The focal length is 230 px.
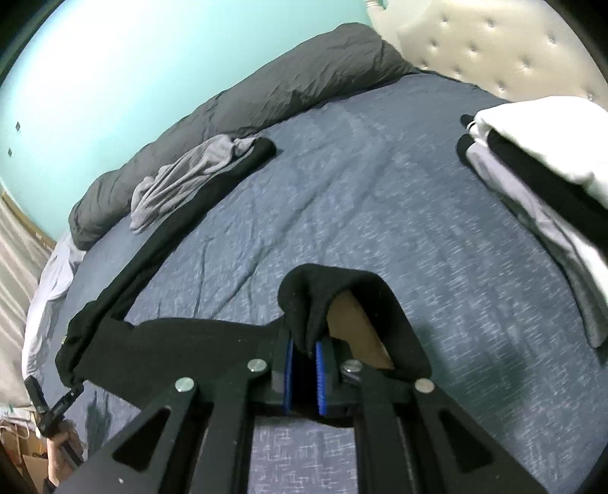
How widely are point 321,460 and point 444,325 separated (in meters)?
0.176

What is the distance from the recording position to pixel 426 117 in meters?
0.408

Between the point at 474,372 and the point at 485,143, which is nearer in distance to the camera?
the point at 474,372

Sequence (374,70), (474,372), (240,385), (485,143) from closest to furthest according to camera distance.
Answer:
(240,385), (474,372), (485,143), (374,70)

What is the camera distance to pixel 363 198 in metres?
0.335

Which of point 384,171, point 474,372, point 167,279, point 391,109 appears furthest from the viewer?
point 391,109

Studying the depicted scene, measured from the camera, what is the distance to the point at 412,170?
33.0cm

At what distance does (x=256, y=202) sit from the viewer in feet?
1.481

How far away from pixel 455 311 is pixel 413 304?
45 mm

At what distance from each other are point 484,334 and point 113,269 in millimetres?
917

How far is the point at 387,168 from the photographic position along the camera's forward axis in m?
0.359

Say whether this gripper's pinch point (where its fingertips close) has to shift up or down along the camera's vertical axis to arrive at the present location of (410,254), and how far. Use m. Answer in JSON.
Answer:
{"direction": "up", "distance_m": 0.046}

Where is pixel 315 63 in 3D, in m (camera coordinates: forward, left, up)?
(0.581, -0.039, 0.677)

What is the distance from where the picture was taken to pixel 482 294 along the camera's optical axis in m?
0.184

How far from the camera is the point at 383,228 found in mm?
289

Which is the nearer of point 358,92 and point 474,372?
point 474,372

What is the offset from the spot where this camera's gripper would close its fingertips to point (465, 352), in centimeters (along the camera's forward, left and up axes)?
(3.4, -14.5, -4.4)

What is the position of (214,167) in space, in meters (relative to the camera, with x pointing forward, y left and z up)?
(0.667, 0.285, 0.304)

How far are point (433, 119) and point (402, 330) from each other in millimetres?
507

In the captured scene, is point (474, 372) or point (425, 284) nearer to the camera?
point (474, 372)

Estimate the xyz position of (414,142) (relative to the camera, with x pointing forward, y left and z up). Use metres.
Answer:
(0.373, -0.213, 0.231)

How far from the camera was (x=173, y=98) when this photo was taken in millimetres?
799

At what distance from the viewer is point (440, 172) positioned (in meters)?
0.304

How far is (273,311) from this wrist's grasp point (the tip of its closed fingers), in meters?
0.169

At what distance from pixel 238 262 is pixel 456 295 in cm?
30.5

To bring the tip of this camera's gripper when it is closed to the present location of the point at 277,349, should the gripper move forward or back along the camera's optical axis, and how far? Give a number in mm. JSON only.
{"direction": "back", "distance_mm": 40}

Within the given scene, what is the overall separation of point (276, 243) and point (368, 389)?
0.301 m
